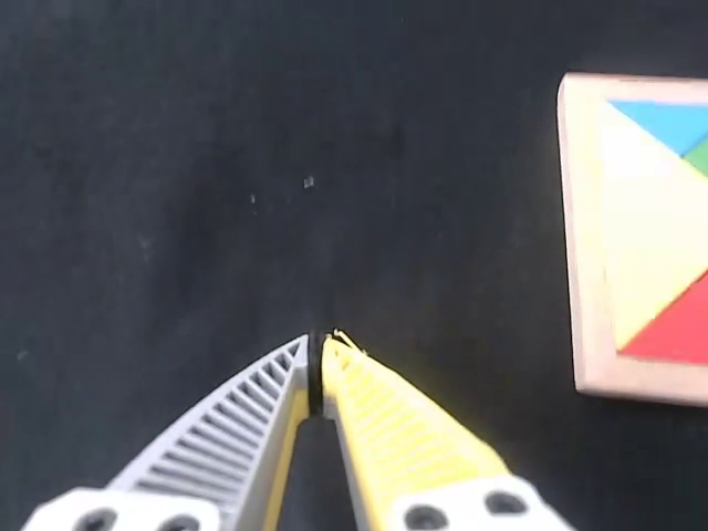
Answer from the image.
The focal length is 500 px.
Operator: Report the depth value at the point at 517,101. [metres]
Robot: 0.189 metres
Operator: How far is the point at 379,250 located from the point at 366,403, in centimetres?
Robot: 7.6 centimetres
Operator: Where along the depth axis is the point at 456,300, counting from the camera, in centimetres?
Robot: 16.3 centimetres
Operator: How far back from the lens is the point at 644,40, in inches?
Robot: 7.8 inches
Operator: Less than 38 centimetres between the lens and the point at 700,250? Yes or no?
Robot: yes
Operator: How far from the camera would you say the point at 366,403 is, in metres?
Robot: 0.101 metres
